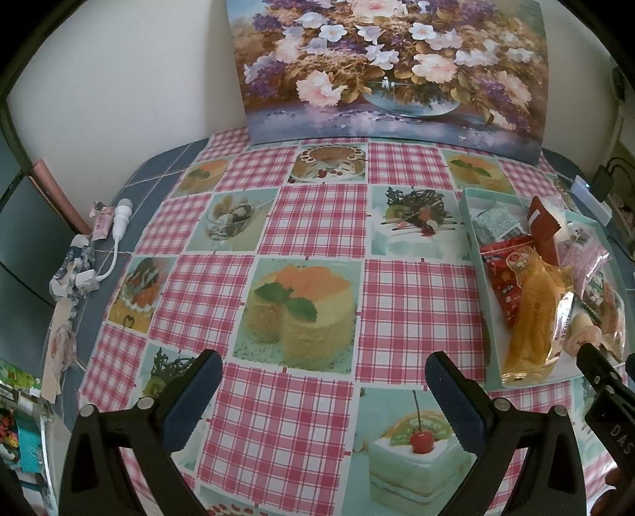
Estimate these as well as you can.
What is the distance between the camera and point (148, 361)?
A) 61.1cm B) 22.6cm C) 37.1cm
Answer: B
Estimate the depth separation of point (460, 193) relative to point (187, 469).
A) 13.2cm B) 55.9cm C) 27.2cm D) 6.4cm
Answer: A
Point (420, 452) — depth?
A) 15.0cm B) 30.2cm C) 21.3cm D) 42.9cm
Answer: A
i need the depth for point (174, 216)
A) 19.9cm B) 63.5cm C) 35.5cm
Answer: C
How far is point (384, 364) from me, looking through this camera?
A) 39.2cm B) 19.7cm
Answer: B
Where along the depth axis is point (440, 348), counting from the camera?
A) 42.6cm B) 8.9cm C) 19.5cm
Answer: C
